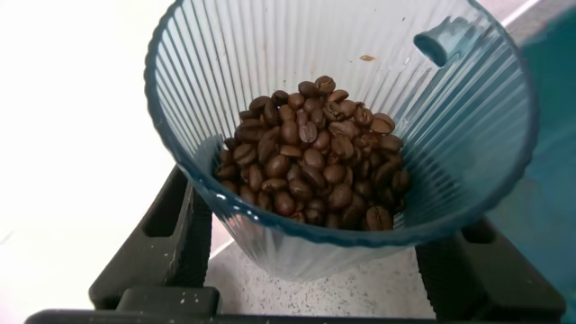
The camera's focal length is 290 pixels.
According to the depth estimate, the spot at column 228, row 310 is 353 millimeters from the camera.
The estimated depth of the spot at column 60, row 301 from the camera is 404 millimeters.
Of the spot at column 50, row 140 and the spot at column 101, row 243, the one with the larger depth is the spot at column 101, row 243.
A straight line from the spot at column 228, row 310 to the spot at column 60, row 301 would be 250 millimeters long.
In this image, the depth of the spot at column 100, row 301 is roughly 65 millimeters.
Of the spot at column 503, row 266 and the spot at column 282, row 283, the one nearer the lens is the spot at column 503, row 266.
